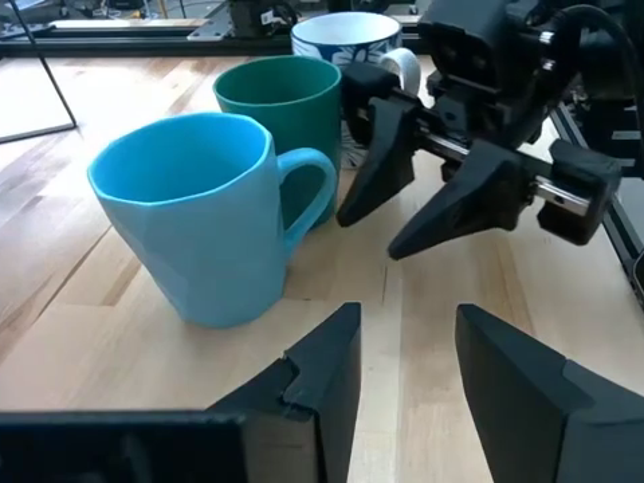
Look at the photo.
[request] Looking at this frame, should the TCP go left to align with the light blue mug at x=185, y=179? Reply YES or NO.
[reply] YES
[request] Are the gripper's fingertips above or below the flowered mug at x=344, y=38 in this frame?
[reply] below
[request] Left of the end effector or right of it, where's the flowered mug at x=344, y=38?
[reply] left
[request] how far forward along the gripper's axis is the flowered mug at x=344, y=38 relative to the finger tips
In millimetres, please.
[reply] 237 millimetres
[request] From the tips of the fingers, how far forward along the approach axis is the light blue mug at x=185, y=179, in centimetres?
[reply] 15.8 centimetres
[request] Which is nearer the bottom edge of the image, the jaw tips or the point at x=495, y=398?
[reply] the point at x=495, y=398
